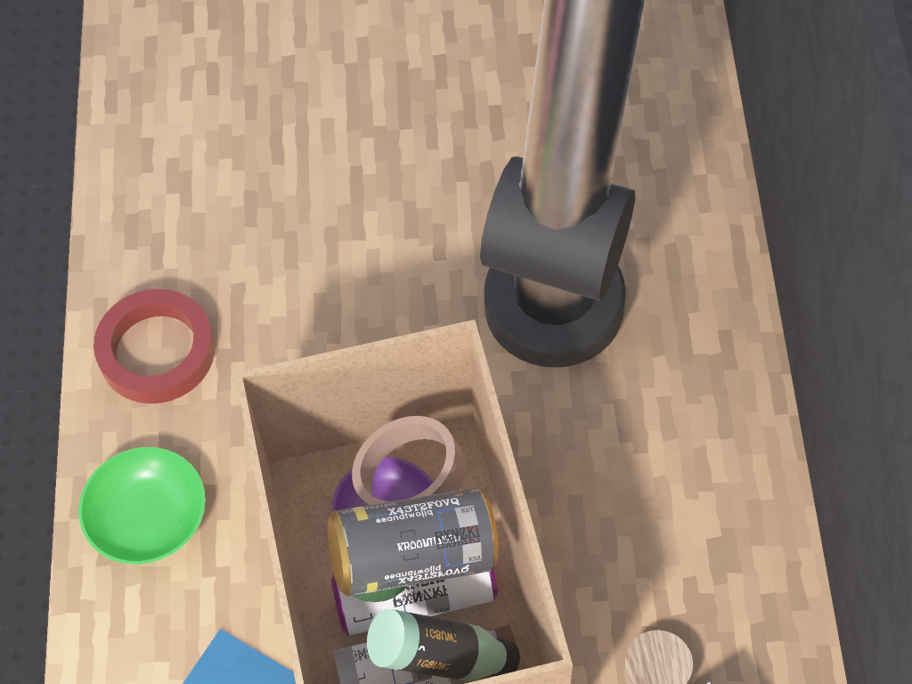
Could you estimate how far the bowl near (142, 505) is from the camera (meters)?
about 1.46 m

Find the depth of the bottle near (438, 647). (in meters)
about 1.26 m

Is the can near (412, 541) located more distant from the camera compared to pixel (132, 115)?
nope

How far away from the viewer does pixel (557, 445) sit (meters)?
about 1.48 m

If I'm looking through this camera, how far away is pixel (20, 190) (meters)?
about 2.75 m

Relative to the camera, is pixel (48, 562) nearer than pixel (714, 504)?
nope

